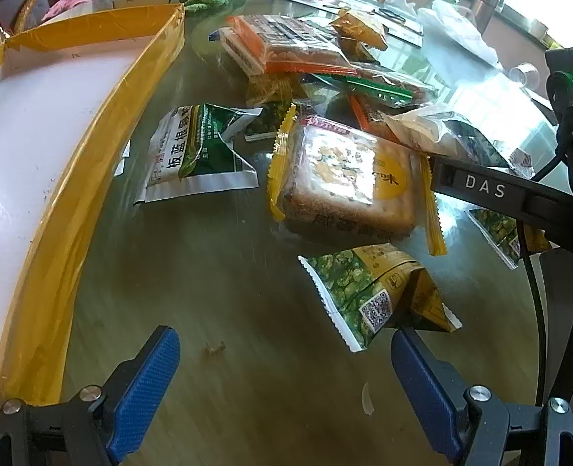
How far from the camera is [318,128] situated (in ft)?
0.56

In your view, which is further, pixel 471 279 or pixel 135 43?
pixel 135 43

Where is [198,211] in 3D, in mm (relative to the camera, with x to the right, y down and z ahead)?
(-47, -12, 164)

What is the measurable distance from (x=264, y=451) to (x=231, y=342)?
0.171 ft

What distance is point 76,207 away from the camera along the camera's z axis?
101 millimetres

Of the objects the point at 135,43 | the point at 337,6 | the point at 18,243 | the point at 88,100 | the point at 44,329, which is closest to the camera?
the point at 44,329

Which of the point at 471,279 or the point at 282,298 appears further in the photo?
the point at 471,279

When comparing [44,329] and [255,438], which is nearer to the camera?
[44,329]

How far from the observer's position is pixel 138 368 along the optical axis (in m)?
0.08

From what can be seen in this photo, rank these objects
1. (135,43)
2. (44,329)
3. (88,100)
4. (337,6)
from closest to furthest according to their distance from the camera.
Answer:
(44,329) → (88,100) → (135,43) → (337,6)

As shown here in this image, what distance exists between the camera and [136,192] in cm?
16.4

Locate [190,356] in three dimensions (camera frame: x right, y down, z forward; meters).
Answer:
(-0.042, 0.054, 0.125)

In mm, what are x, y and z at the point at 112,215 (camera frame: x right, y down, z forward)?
(-96, -10, 154)

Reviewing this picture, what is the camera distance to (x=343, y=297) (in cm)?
11.3

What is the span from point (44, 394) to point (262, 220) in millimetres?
135

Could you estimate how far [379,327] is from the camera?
0.10 meters

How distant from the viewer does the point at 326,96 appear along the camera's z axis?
0.23 metres

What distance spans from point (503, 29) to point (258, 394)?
1.71 metres

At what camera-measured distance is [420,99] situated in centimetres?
20.7

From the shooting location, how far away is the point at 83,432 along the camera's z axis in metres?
0.05

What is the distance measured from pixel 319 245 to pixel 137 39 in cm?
25.2

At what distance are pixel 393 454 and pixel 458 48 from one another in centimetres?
66.7

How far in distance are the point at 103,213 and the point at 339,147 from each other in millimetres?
138
